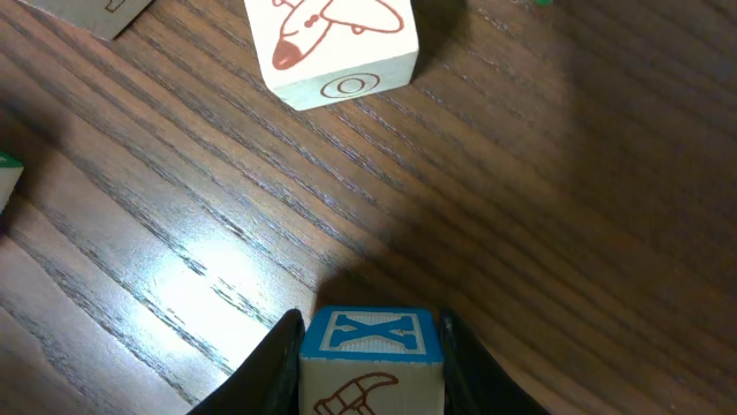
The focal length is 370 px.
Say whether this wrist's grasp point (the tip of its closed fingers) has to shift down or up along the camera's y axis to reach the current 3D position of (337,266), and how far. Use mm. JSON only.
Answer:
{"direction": "up", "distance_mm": 18}

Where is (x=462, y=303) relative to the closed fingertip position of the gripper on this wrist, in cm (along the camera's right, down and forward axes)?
(2.7, -0.8, 0.8)

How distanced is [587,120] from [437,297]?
0.062 metres

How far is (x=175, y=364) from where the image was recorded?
10.9 cm

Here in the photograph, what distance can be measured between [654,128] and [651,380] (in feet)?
0.226

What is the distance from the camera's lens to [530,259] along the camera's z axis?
0.101m

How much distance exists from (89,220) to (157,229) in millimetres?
20

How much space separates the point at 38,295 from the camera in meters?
0.109

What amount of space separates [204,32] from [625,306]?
0.446 feet

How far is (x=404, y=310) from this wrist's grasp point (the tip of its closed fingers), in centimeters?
1.4

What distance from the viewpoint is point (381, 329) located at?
8.9cm

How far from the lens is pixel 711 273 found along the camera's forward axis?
0.099 meters

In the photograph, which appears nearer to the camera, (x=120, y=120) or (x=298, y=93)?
(x=298, y=93)

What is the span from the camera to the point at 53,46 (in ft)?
0.334

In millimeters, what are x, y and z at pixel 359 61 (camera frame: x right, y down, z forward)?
(-1, -27, 69)

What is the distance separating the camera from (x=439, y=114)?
99 millimetres

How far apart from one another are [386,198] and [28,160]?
10.3 centimetres

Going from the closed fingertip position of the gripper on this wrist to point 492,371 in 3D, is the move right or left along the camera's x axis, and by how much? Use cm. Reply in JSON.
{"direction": "right", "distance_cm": 2.3}

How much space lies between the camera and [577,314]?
10.2 cm

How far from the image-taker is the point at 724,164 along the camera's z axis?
0.315 feet

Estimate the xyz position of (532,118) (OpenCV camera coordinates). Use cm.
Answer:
(4.4, -2.3, 9.8)

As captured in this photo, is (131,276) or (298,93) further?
(131,276)

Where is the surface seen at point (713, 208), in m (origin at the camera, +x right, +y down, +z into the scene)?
(0.091, 0.001, 0.097)

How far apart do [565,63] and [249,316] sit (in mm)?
109
